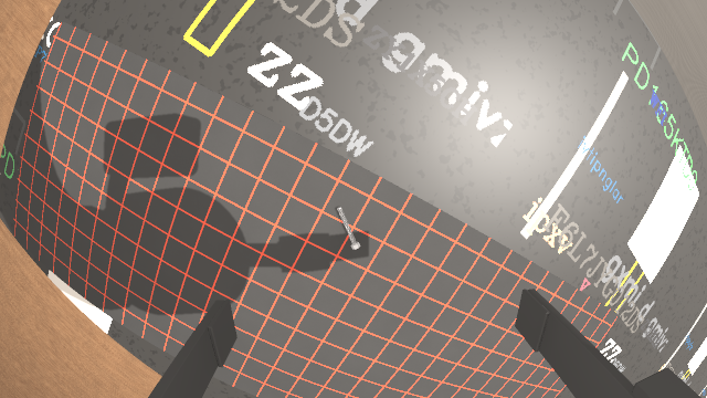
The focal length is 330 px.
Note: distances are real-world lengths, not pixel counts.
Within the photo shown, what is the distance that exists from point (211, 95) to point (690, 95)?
0.718 m

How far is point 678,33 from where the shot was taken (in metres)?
0.271

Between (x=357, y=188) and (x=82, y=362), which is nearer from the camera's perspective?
(x=357, y=188)

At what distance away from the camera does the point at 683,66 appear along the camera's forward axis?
0.309 m

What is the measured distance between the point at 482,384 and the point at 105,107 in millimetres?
365

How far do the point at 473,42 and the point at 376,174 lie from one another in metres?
0.104

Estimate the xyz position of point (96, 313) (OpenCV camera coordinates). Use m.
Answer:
(-0.222, 0.099, 0.207)

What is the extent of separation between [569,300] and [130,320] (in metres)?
0.361

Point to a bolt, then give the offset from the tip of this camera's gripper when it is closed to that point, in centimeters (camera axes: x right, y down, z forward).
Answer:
(348,229), offset (-1.2, -2.3, 8.9)

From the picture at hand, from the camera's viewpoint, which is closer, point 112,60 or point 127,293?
point 112,60

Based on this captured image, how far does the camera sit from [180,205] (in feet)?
0.625

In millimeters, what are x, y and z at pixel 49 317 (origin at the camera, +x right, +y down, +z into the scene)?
(-1376, 537, 938)

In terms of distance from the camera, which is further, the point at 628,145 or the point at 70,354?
the point at 70,354

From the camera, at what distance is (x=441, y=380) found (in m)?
0.230

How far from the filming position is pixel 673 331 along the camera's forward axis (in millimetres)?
251

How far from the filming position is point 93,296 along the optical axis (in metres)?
0.203

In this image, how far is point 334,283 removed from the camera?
0.206m

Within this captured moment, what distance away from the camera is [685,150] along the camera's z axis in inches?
7.80
